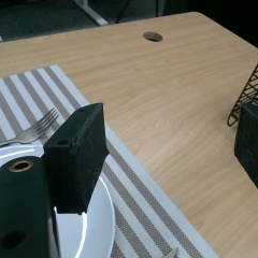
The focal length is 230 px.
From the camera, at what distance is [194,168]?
1.064 feet

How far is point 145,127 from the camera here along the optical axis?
0.37 metres

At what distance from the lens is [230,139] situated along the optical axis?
36.6 cm

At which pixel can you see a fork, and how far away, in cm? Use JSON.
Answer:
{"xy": [31, 129], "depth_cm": 34.1}

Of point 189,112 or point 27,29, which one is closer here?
point 189,112

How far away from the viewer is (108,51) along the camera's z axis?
503mm

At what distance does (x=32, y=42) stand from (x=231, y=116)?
41.6 cm

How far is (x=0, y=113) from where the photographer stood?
1.190 ft

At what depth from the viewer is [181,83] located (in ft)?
1.49

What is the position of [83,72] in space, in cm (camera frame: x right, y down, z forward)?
(-8.3, -10.5, 44.6)

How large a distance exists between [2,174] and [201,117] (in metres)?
0.36

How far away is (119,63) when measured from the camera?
0.48 meters

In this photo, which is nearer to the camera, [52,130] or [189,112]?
[52,130]

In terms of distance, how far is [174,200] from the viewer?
290 millimetres

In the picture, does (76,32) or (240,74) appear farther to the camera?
(76,32)

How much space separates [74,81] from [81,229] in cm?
26.0

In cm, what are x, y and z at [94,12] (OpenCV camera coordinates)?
(-28.9, -99.1, 202.5)

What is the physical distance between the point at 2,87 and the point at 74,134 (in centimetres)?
37.1
